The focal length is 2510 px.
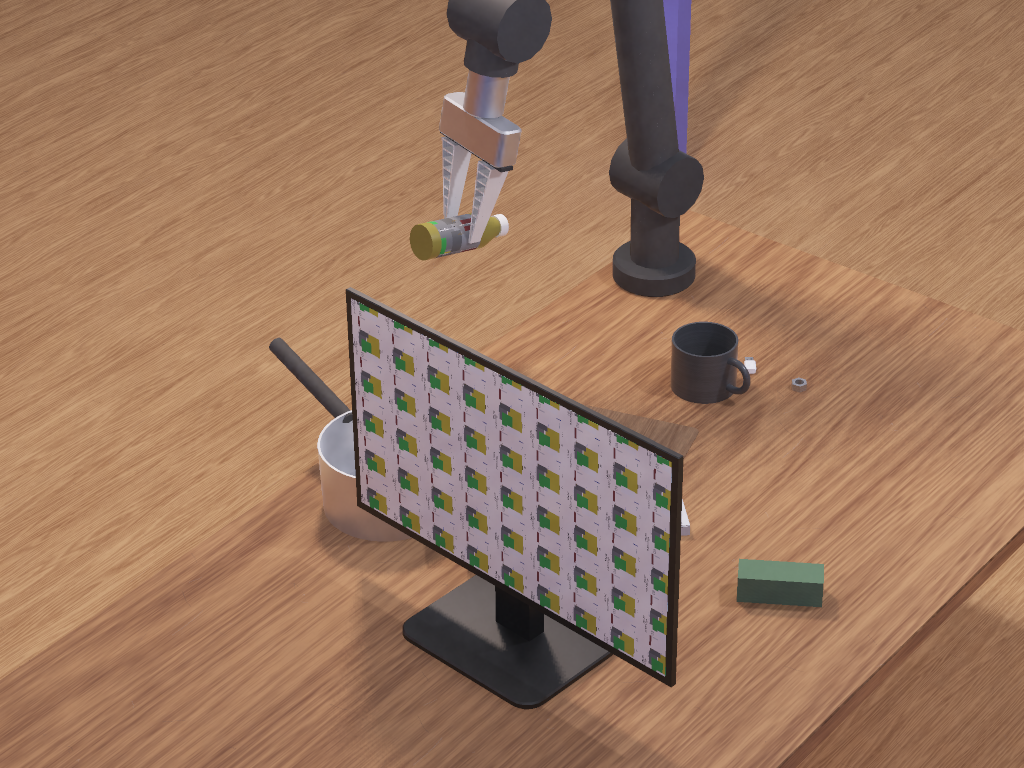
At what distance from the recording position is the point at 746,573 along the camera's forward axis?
3.024 meters

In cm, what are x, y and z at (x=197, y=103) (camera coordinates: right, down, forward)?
(-69.4, -61.9, 553.8)

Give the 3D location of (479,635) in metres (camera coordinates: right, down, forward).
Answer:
(-0.038, 0.298, 2.972)

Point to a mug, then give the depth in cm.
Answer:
(706,363), 335.9 cm

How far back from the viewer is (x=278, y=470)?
171.98 inches

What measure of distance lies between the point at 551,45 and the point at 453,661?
3.042 metres

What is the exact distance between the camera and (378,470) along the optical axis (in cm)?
301.6

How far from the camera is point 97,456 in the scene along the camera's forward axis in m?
4.409

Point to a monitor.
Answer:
(515, 511)

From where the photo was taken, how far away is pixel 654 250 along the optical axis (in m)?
3.608

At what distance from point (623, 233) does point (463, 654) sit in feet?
7.241

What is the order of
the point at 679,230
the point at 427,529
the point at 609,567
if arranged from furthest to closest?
the point at 679,230 → the point at 427,529 → the point at 609,567

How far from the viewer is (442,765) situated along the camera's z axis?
279.8cm

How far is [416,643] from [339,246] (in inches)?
84.21

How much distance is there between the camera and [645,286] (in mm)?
3614

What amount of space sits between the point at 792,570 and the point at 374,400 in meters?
0.545

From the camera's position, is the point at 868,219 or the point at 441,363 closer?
the point at 441,363

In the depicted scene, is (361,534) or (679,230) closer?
(361,534)

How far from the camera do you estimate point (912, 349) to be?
3503 millimetres
